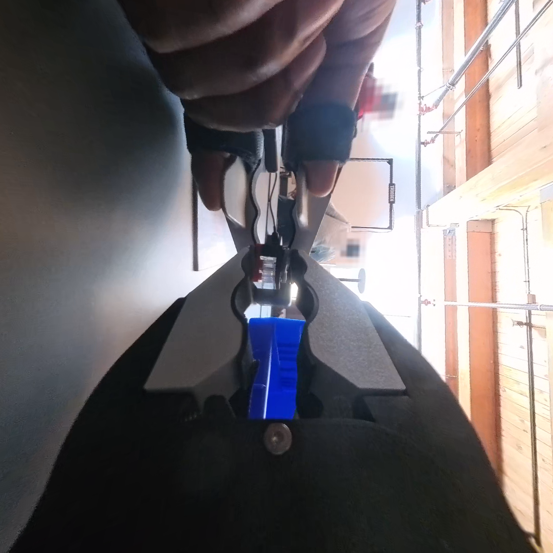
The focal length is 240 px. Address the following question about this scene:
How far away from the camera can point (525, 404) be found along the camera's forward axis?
105.34 inches

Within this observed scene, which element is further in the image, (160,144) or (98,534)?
(160,144)

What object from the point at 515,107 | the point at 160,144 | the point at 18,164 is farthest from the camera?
the point at 515,107

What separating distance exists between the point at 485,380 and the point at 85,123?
430.8 cm

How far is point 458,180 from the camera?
3.580 m

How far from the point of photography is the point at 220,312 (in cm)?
8.7

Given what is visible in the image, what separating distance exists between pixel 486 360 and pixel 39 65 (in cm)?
427.1

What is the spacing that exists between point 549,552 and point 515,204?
356.3cm

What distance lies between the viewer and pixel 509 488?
111.51 inches

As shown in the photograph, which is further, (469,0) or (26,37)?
(469,0)

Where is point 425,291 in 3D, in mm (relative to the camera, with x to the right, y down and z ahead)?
(2336, 234, 3757)

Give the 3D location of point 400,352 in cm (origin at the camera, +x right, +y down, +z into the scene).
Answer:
(3.9, 2.4, 7.5)

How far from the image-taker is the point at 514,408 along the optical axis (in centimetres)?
279.9

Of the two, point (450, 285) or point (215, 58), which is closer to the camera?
point (215, 58)

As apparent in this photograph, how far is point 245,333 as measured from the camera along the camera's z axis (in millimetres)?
80

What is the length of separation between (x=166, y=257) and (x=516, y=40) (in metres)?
3.904

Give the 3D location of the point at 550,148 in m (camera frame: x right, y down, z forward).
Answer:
(2.118, -0.987, 1.831)

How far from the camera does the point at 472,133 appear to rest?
336.8 centimetres

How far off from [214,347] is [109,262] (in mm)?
55

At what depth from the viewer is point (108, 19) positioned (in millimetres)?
86

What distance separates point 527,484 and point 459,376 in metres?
1.138

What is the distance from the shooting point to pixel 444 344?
11.652 ft

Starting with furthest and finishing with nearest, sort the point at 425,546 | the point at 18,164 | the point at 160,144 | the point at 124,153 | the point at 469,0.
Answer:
the point at 469,0, the point at 160,144, the point at 124,153, the point at 18,164, the point at 425,546
